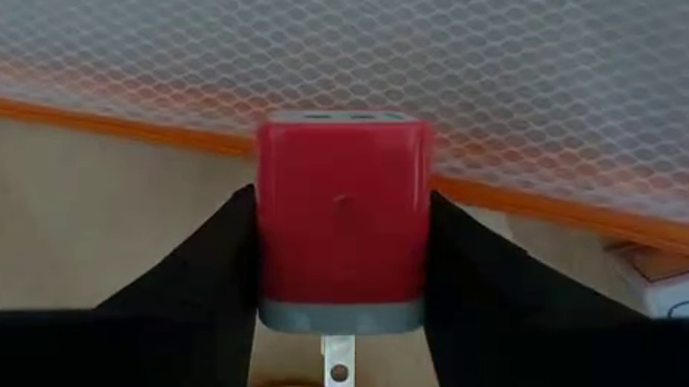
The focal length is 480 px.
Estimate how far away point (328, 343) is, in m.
0.10
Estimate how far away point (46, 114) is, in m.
0.14
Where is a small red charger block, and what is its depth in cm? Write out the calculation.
Position in the image: (342, 182)
Opposite edges: (258, 222), (428, 222)
Span in pixels = 428 - 258 = 170 px
True span ≈ 3.1 cm
Depth = focal length · true span / span in pixels = 480 · 3.1 / 170 = 8.8 cm
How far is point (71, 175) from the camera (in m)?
0.15
